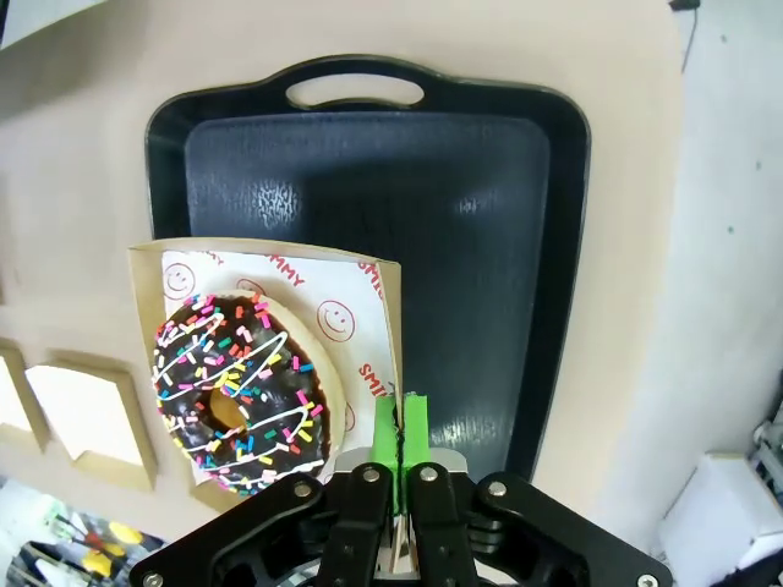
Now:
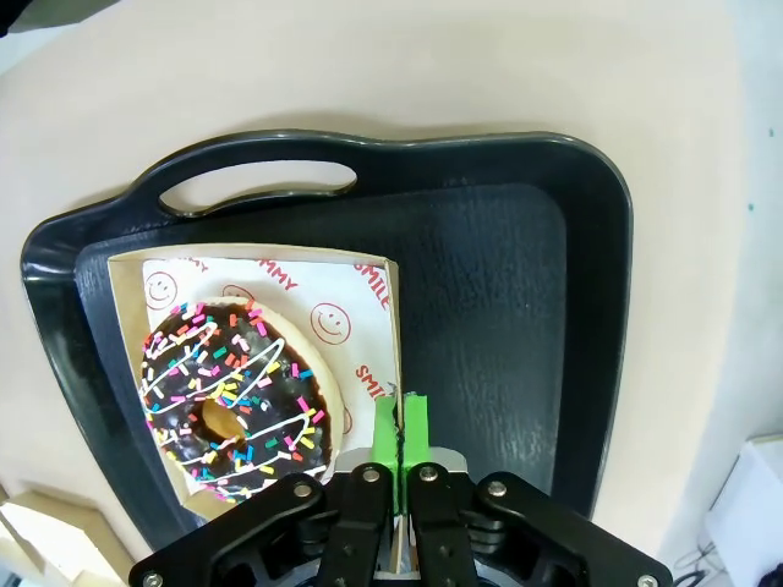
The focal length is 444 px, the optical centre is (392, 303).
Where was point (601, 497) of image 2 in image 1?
[563, 376]
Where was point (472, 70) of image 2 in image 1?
[497, 46]
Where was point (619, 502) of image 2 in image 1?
[577, 385]
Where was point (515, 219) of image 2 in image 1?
[513, 139]
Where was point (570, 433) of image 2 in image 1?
[541, 301]
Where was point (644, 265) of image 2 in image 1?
[597, 186]
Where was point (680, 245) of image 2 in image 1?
[624, 176]
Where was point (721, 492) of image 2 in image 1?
[676, 502]
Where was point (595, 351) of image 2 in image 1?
[560, 232]
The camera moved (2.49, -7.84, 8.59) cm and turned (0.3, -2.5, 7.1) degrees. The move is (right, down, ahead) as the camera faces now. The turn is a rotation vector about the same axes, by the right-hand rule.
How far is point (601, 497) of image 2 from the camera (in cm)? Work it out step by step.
In image 1: (563, 376)
Lens distortion: too large to triangulate
Depth by eye ≈ 23.4 cm
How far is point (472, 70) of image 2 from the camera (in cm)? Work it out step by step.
In image 1: (497, 46)
Lens distortion: too large to triangulate
Depth by eye ≈ 15.7 cm
